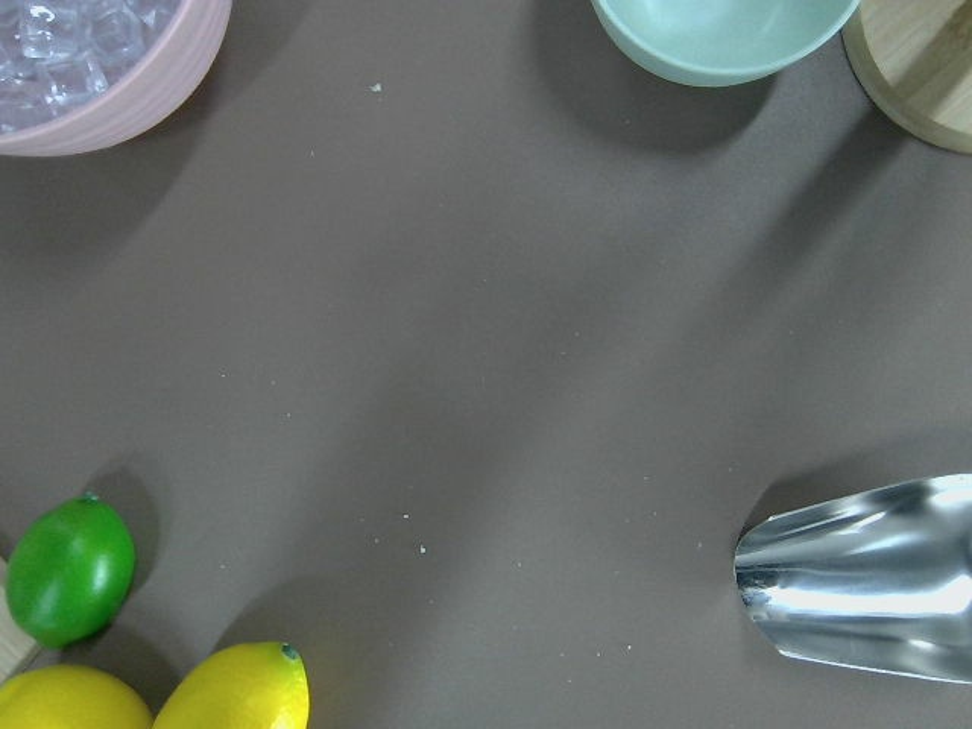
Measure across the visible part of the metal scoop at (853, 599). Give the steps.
Real size ≈ 8.8 cm
Opposite edges: (853, 495), (853, 667)
Size in pixels = 667 − 495 = 172 px
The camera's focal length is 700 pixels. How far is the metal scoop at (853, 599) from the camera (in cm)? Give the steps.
Depth = focal length × real size / size in pixels = 700 × 8.8 / 172 = 35.8 cm
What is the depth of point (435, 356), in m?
0.37
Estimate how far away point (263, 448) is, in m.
0.38
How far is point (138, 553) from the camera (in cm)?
37.8
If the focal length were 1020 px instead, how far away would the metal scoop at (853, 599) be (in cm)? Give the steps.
Depth = focal length × real size / size in pixels = 1020 × 8.8 / 172 = 52.2 cm
